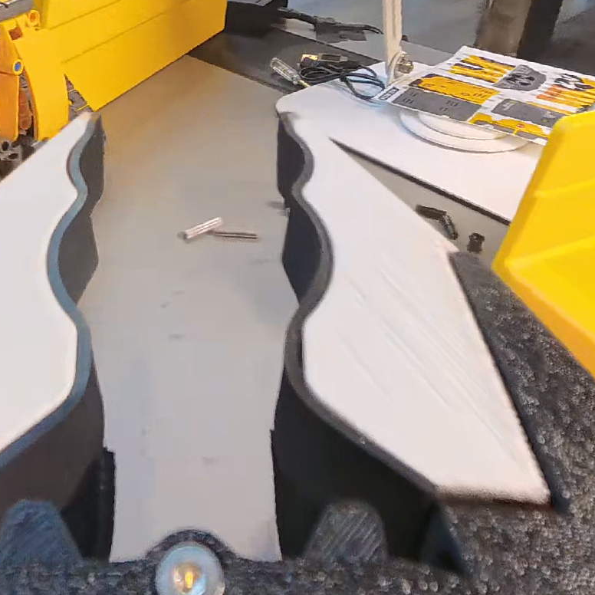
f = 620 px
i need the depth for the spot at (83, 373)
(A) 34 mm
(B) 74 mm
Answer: B
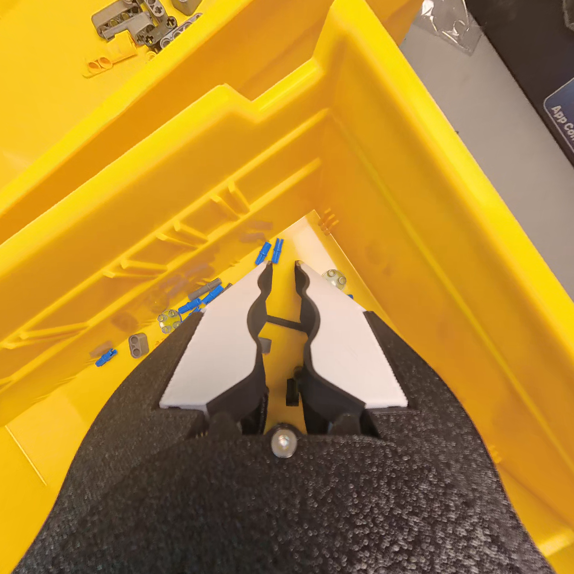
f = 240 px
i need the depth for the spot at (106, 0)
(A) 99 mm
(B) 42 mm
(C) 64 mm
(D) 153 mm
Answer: D
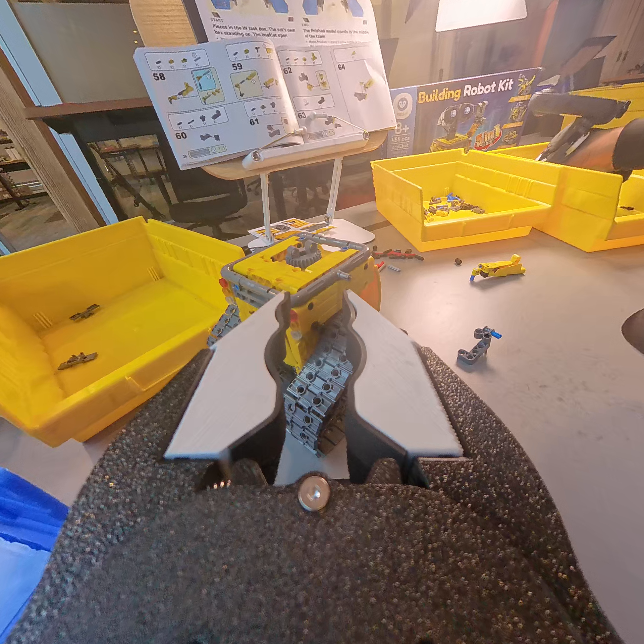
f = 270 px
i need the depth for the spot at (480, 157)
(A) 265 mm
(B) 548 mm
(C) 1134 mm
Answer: B
